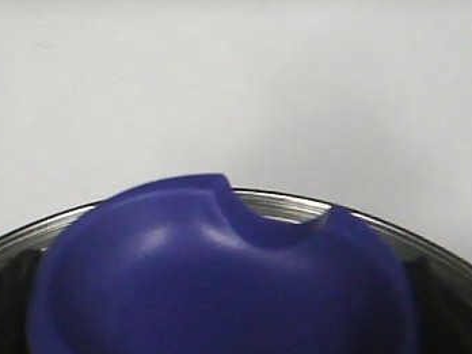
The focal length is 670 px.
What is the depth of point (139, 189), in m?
0.12
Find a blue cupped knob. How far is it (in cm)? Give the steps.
Pixel: (204, 328)
Endpoints: (29, 319), (414, 319)
Size in the image = 414 - 29 = 385 px
Actual size ~ 5.6 cm
Distance from the camera = focal length * actual size / size in the image = 670 * 5.6 / 385 = 9.7 cm
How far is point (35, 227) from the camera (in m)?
0.19
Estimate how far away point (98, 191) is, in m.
0.44
